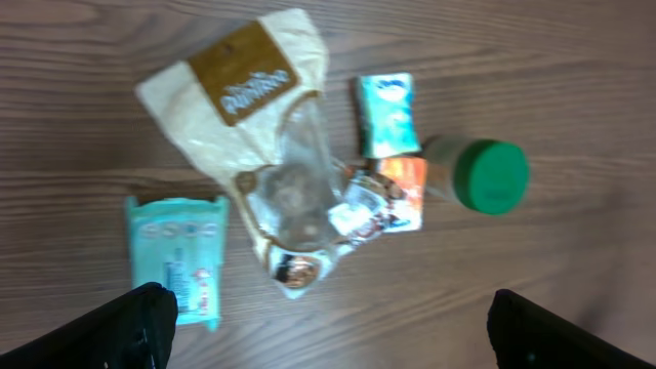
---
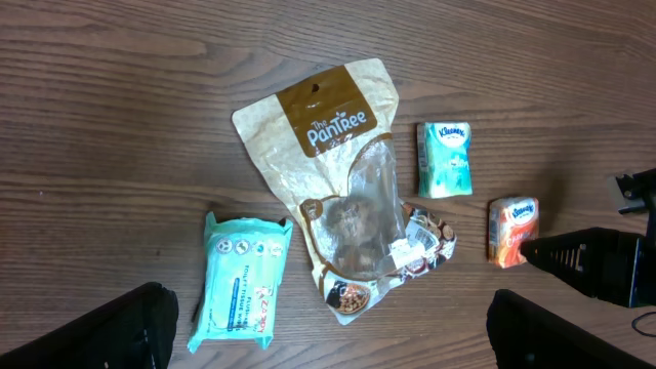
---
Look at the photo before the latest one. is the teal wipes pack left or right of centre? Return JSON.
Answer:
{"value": "left"}
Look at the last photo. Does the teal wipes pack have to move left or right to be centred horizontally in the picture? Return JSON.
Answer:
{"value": "left"}
